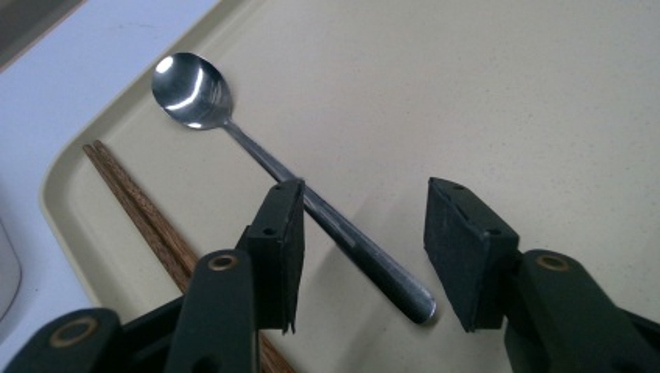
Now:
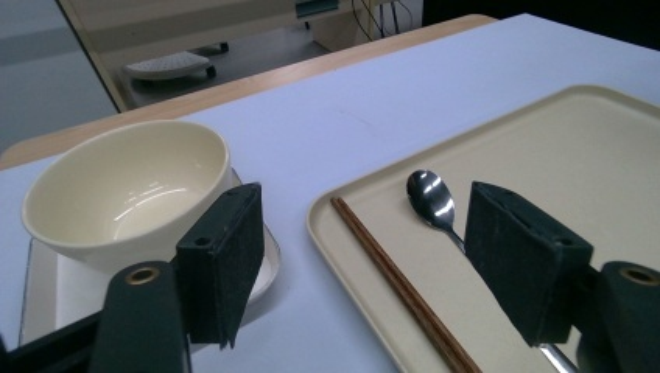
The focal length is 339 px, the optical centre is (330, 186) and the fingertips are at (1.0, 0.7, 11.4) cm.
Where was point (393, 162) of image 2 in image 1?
[151, 63]
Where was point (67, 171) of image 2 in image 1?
out of view
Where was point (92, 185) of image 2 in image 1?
out of view
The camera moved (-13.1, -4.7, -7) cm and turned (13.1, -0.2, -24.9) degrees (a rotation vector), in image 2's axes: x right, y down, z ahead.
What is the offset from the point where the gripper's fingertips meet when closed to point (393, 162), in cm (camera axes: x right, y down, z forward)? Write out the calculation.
Match in image 1: (151, 63)
Lens distortion: small
Without the rotation = (151, 63) rotated by (-13.1, 0.2, 24.9) degrees = (213, 86)
Parallax in x = 213 - 393 = -180 px
Pixels from centre = 213 - 330 = -117 px
Depth = (focal length × move right - pixels from centre × move ahead) / parallax = (339 × (-13.1) - (-117) × (-7)) / (-180) = (-4440.9 - 819) / (-180) = -5259.9 / (-180) = 29.2 cm
Right of the camera = (x - centre x) × depth / focal length = (393 - 330) × 29.2 / 339 = 5.4 cm
Down from the camera = (y - centre y) × depth / focal length = (162 - 186) × 29.2 / 339 = -2.1 cm
From the fingertips = (right, down, depth) - fingertips = (5.4, -2.1, 29.2) - (1.0, 0.7, 11.4) = (4.4, -2.8, 17.8) cm
Is that point where the fingertips would close? no
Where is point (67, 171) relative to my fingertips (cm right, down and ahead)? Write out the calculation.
Match in image 1: out of view, so can't triangulate
Depth ≈ 22.9 cm
Right of the camera ≈ -18.0 cm
Down from the camera ≈ -1.0 cm
From the fingertips = (right, down, depth) - fingertips = (-18.0, -1.0, 22.9) - (1.0, 0.7, 11.4) = (-19.0, -1.7, 11.5) cm
Is that point where the fingertips would close? no
